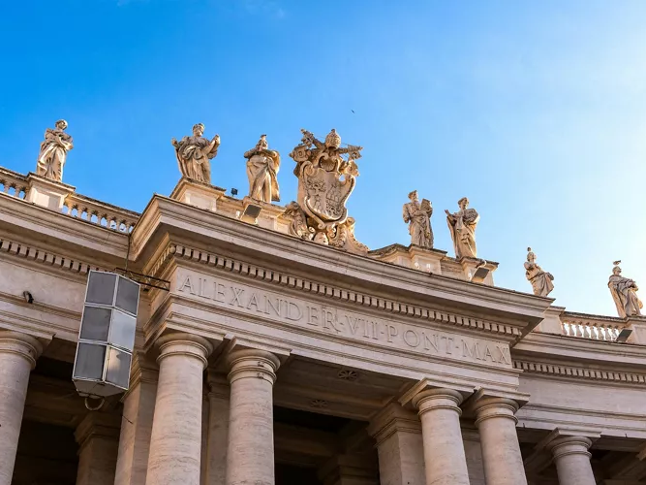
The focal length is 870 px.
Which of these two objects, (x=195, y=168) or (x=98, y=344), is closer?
(x=98, y=344)

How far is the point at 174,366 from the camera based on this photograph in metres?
18.4

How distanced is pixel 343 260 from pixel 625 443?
11.2 m

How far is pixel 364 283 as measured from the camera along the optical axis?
21527mm

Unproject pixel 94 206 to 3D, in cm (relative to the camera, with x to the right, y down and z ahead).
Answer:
(-560, -89, 2139)

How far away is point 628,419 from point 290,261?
12075 mm

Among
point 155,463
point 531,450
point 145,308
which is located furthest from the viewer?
point 531,450

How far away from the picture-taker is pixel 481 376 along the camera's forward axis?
22.3 m

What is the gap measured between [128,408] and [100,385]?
95.4 inches

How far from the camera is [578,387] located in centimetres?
2567

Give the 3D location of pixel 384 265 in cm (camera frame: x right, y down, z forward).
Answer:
(153, 57, 2165)

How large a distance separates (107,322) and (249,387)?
3.34 meters

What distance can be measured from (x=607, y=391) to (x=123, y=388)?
15164 mm

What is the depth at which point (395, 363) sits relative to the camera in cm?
2138

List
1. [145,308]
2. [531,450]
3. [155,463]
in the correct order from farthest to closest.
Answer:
[531,450] > [145,308] > [155,463]

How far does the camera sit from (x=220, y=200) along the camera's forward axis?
22.3 metres

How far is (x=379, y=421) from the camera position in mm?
23047

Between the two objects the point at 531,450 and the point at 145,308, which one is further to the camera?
the point at 531,450

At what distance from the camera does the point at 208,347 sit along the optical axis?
19057mm

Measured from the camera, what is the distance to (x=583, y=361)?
2574 cm

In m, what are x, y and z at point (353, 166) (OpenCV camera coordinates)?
(0.89, -2.19, 24.89)

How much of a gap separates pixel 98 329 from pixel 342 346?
5.86 metres

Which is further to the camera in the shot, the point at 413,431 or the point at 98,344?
the point at 413,431
